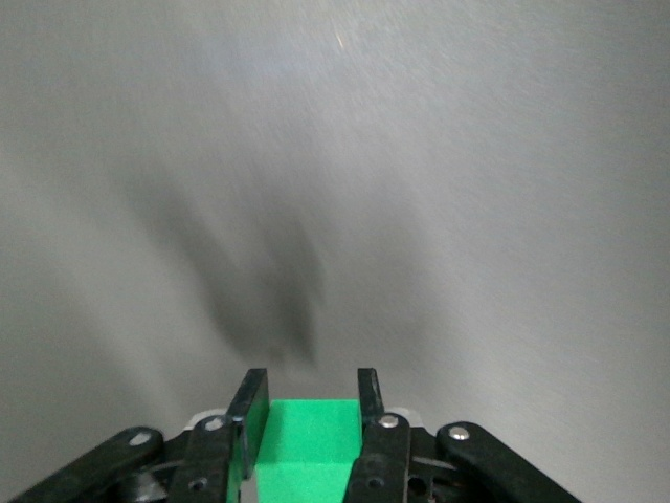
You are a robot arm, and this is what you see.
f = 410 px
1. i need the depth for the green block
Report lengths in m. Round it. Just the number. It may not be in the frame, in which case answer "none".
0.13
2. How far away does the surface at (483, 410) sit from the point where this was shot? Report lengths in m. Round it. Just the number.
0.21
